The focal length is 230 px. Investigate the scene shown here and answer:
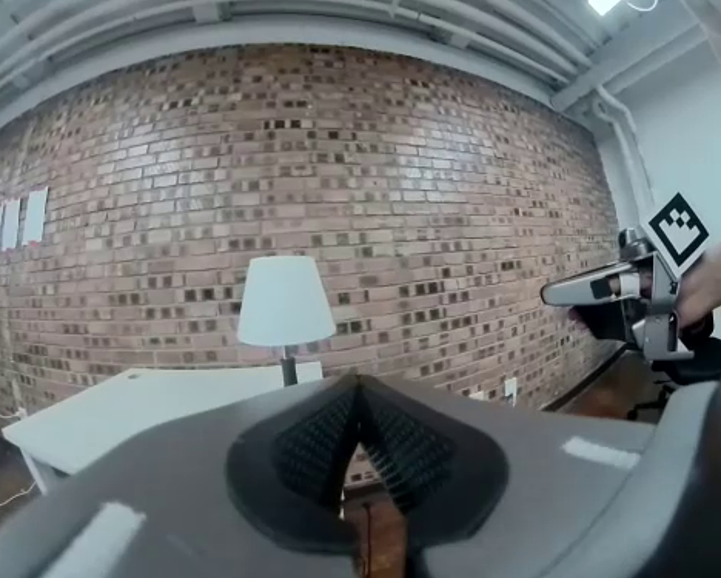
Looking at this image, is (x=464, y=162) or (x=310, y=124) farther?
(x=464, y=162)

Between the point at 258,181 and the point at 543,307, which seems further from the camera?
the point at 543,307

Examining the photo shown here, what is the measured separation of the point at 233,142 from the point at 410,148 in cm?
82.9

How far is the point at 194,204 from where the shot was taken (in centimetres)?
77.7

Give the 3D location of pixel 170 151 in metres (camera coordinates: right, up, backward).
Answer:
(-0.839, 0.578, -0.733)

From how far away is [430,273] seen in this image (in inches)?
40.41

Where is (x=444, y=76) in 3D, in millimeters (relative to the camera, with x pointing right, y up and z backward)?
(547, 1330, -1071)

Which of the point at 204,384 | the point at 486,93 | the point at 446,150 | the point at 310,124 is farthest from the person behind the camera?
the point at 486,93

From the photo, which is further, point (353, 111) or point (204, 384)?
point (353, 111)

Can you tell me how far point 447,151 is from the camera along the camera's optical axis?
3.466 ft

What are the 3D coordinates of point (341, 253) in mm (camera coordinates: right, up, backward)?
(-78, 143, -926)

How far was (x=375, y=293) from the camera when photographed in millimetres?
963

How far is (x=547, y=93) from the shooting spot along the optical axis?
137.6cm

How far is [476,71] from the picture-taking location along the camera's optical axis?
1136mm

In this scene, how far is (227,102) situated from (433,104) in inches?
43.17

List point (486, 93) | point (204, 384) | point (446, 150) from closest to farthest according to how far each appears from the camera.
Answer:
point (204, 384) → point (446, 150) → point (486, 93)

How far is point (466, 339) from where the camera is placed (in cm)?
107.8

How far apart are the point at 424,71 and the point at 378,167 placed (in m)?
0.83

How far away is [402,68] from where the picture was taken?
1.00 metres

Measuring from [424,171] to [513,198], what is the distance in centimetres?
62.1

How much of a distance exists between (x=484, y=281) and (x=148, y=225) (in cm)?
156.1

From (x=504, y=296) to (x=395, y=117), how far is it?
1.10m

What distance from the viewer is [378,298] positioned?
3.172ft
